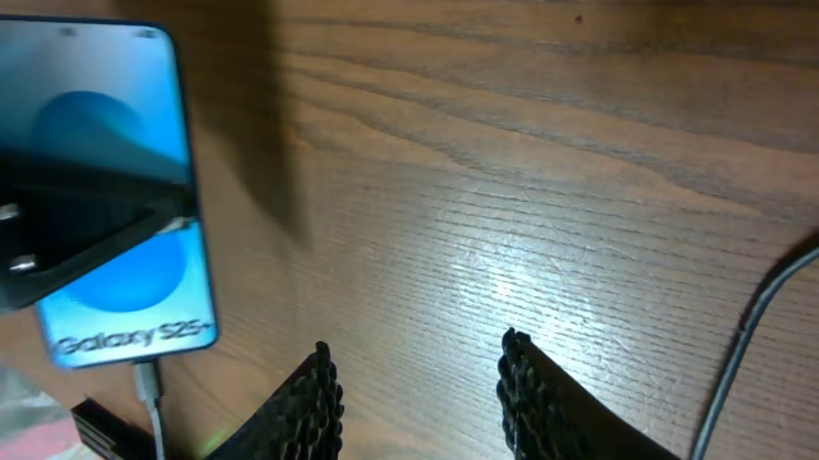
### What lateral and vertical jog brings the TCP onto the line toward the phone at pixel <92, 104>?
left: 134 mm; up: 46 mm

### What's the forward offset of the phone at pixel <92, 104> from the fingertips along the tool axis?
roughly 109 mm

